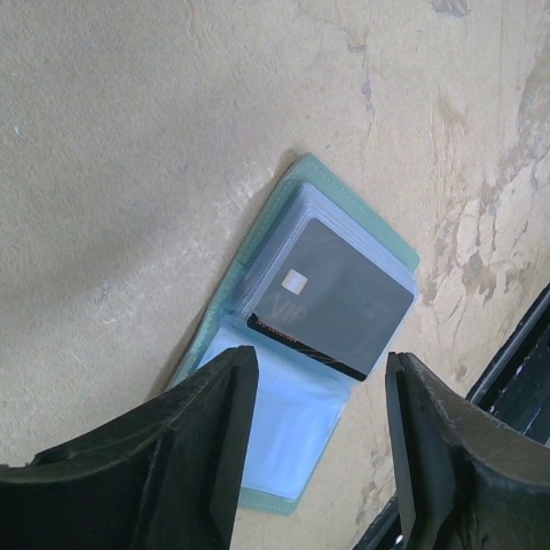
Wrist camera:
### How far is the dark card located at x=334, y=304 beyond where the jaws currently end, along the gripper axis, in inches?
2.5 inches

